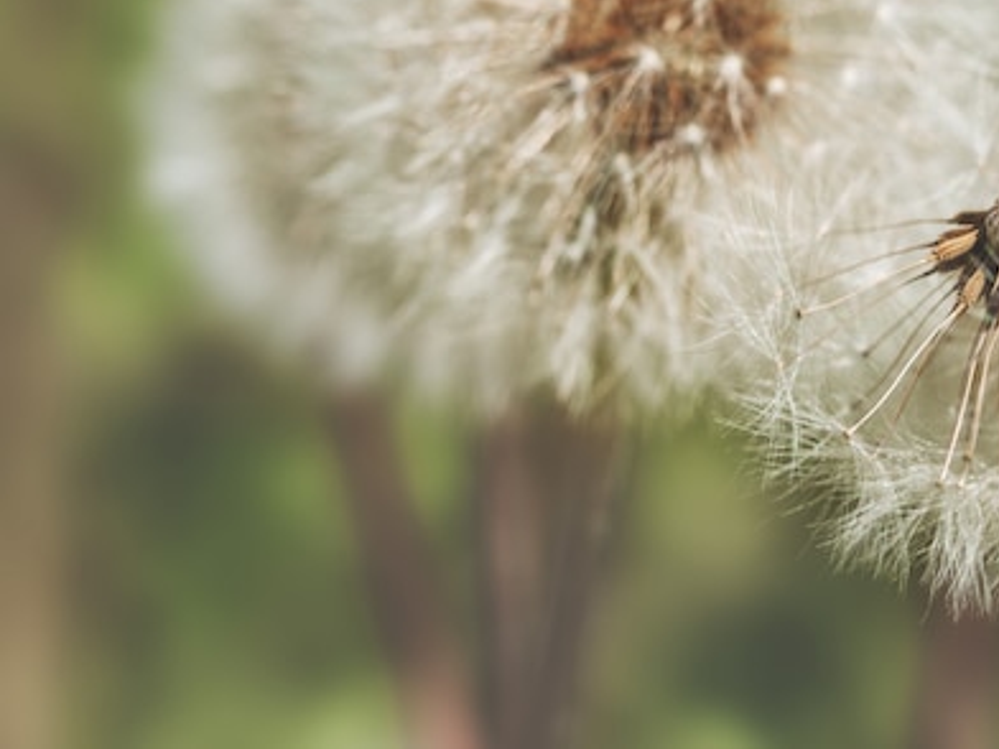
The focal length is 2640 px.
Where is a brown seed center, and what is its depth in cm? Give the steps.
Pixel: (671, 52)
Edges: (567, 31), (781, 72)
Size in pixels = √((781 - 567)² + (72 - 31)²) = 218 px
Actual size ≈ 1.3 cm
Distance from the camera = focal length × actual size / size in pixels = 2640 × 1.3 / 218 = 15.7 cm
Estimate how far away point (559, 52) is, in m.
0.159
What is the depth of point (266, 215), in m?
0.185
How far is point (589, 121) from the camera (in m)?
0.157
